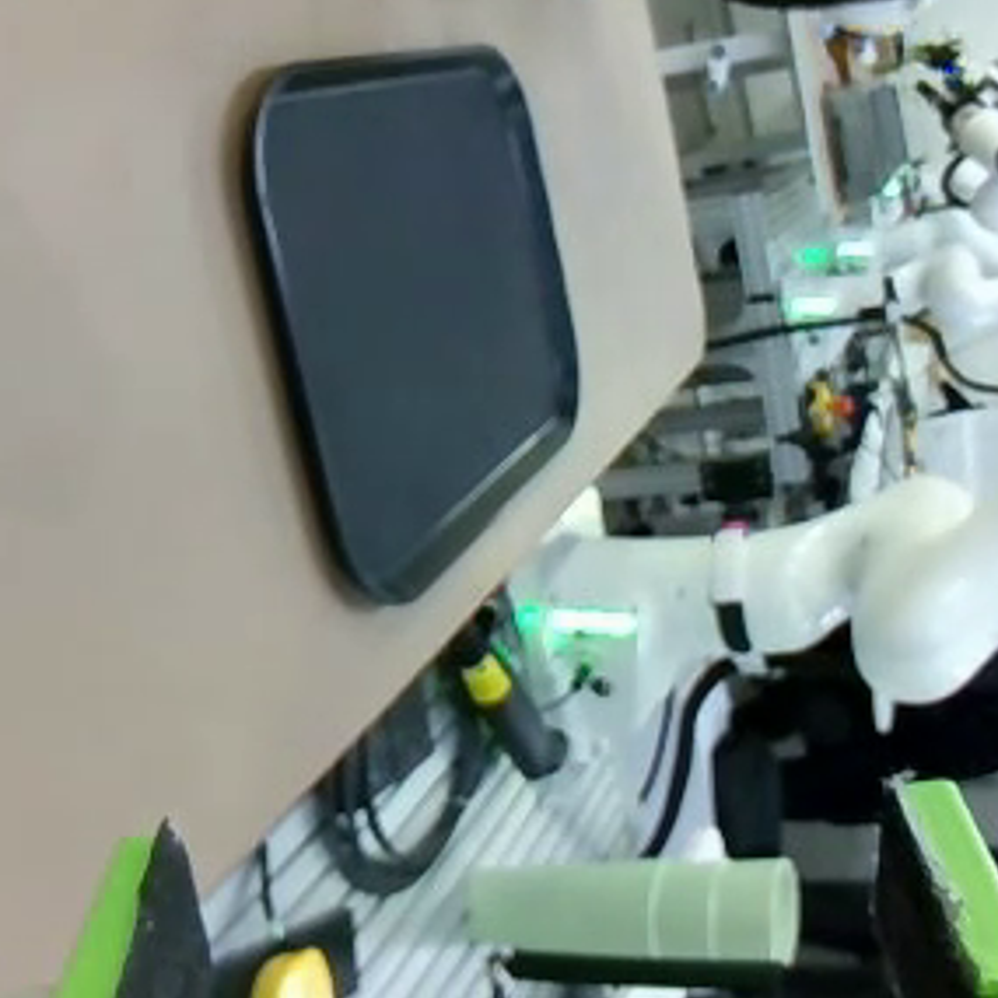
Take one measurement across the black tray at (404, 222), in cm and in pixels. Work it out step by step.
Physical size ≈ 26.3 cm
Edges: (369, 58), (466, 546)
Size in the image = √((466 − 369)² + (546 − 58)²) = 498 px
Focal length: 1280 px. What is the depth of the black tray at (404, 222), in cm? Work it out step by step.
Depth = focal length × physical size ÷ size in the image = 1280 × 26.3 ÷ 498 = 67.6 cm
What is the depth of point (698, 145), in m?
3.76
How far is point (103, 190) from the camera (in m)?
0.46
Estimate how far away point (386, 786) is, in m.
0.86
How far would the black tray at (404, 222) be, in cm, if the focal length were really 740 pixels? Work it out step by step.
Depth = focal length × physical size ÷ size in the image = 740 × 26.3 ÷ 498 = 39.1 cm
